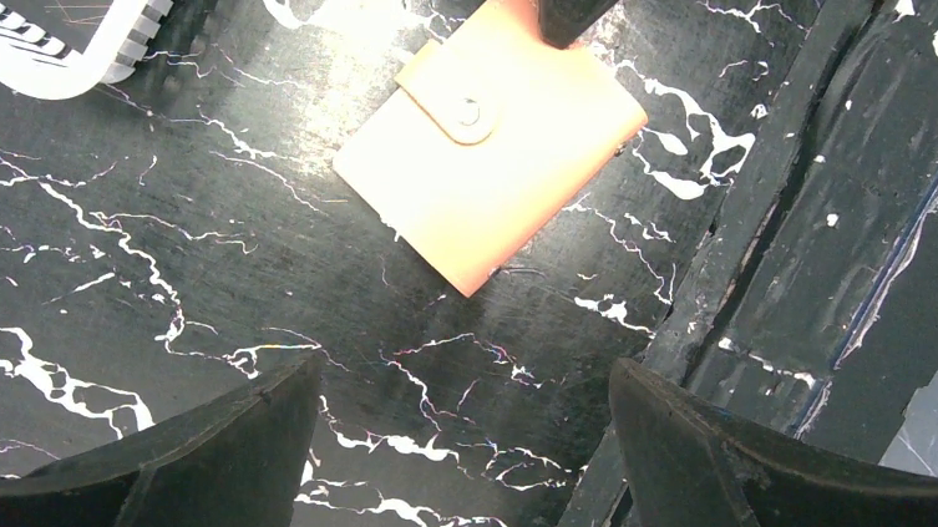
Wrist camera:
For the fingertips to be even with the white basket located at column 8, row 52, the arm must advance 0.087 m.
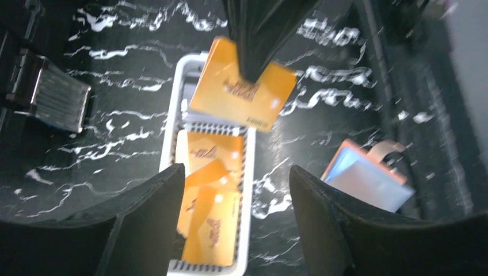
For the fingertips to be even with the white basket located at column 192, row 61, the arm must advance 0.207 m.
